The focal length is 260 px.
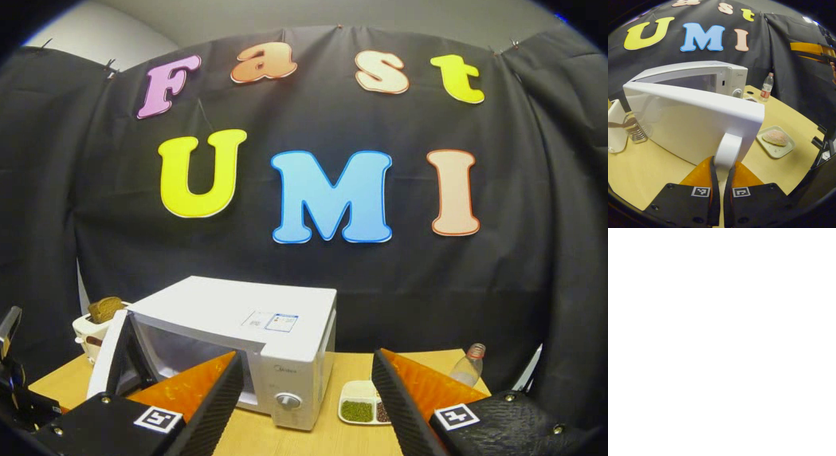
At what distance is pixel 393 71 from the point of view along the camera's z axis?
2.035 feet

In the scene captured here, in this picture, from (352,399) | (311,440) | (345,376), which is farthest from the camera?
(345,376)

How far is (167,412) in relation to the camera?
0.191 feet

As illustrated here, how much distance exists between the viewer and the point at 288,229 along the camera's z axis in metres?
0.70

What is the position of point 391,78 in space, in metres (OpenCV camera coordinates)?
(0.263, -0.526, 0.623)

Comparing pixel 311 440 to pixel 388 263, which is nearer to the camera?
pixel 311 440

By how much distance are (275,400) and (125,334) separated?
0.33 m

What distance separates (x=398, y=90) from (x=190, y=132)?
0.65 metres

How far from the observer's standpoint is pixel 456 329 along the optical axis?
608mm

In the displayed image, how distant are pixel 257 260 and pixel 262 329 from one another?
377mm

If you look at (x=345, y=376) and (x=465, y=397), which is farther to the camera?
(x=345, y=376)

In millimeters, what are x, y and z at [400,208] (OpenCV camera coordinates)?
(258, -60, 649)

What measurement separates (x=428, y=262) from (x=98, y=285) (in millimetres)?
1150

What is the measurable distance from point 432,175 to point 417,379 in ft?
2.16

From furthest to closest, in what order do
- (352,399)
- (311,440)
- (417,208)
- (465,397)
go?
1. (417,208)
2. (352,399)
3. (311,440)
4. (465,397)

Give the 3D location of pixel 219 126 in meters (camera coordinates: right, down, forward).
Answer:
(-0.259, -0.361, 0.704)

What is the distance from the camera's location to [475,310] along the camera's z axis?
0.59 meters

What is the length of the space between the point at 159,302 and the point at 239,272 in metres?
0.31

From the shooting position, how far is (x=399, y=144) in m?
0.64

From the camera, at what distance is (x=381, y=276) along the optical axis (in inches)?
26.19

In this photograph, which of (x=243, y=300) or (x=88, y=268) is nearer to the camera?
(x=243, y=300)

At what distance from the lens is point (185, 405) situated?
0.233ft

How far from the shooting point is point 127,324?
0.39 meters
